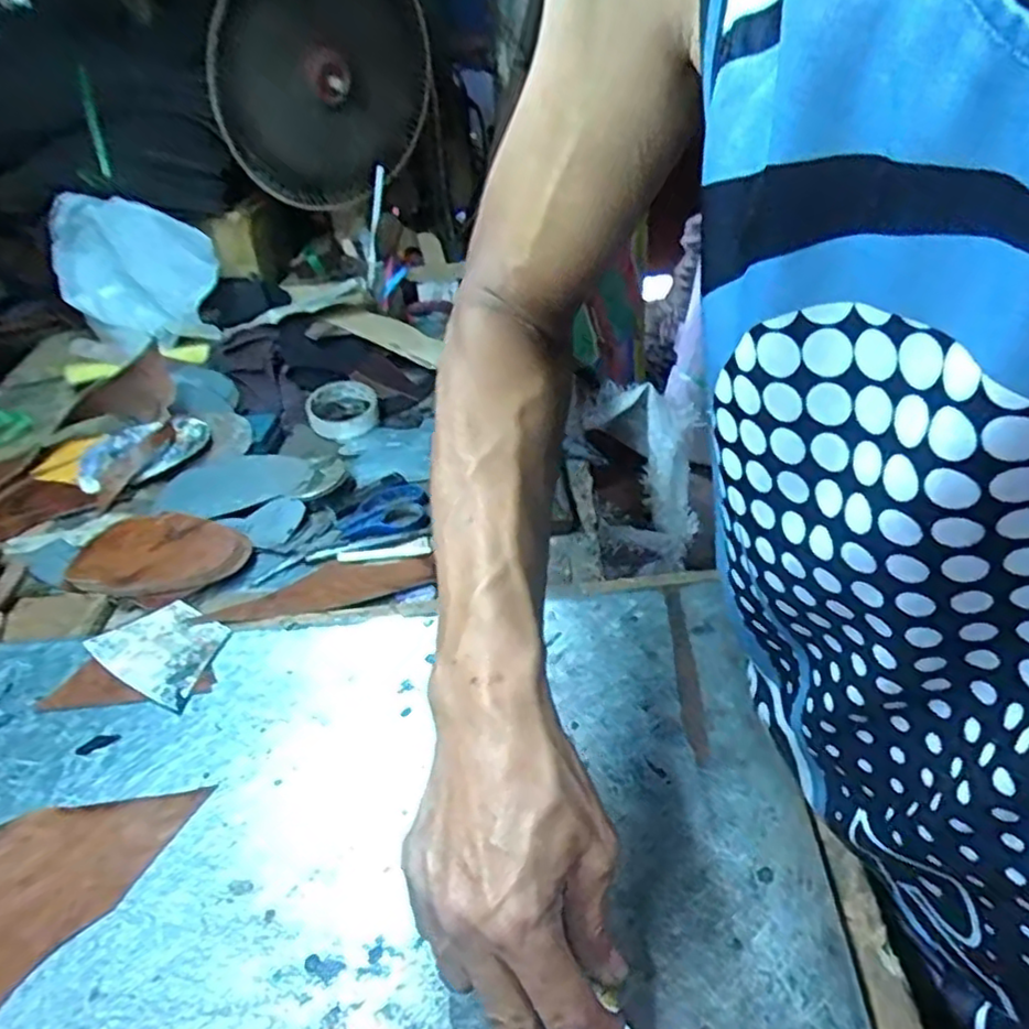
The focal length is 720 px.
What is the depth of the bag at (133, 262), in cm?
107.0
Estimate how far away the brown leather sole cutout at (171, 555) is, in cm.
66.5
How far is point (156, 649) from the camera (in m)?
0.542
